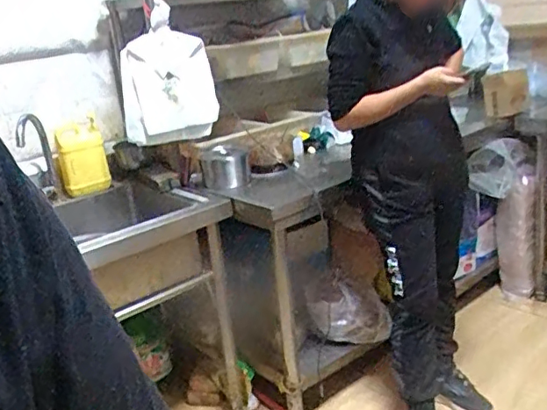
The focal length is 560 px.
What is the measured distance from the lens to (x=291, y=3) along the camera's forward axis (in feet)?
6.962

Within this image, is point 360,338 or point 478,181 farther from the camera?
point 478,181

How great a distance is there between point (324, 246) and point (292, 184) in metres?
0.521

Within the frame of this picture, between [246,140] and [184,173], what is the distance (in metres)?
0.227

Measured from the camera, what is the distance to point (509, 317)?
7.677 feet

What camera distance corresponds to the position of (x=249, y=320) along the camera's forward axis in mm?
1752

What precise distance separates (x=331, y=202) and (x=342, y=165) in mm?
164

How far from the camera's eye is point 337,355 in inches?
81.16

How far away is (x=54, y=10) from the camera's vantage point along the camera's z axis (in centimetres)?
183.2

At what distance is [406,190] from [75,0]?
4.040 ft

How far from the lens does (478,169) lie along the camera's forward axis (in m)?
2.194

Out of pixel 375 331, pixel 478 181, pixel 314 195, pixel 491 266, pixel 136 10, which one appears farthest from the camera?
pixel 491 266

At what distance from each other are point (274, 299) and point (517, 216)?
1.164 meters

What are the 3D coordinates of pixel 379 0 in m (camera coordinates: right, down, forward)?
(0.283, -0.545, 1.508)

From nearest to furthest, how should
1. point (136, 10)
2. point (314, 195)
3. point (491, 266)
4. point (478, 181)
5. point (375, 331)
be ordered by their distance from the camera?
1. point (314, 195)
2. point (136, 10)
3. point (375, 331)
4. point (478, 181)
5. point (491, 266)

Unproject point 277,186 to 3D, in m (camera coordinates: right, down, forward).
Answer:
(0.012, -0.053, 1.630)

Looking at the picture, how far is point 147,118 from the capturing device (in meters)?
1.665

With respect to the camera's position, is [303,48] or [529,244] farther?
[529,244]

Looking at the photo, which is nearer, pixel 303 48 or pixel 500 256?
pixel 303 48

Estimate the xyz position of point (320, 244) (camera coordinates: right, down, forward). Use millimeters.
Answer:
(171, 146, 2089)

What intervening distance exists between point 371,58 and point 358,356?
102.8 centimetres

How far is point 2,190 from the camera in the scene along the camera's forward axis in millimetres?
219

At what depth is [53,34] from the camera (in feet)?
5.894
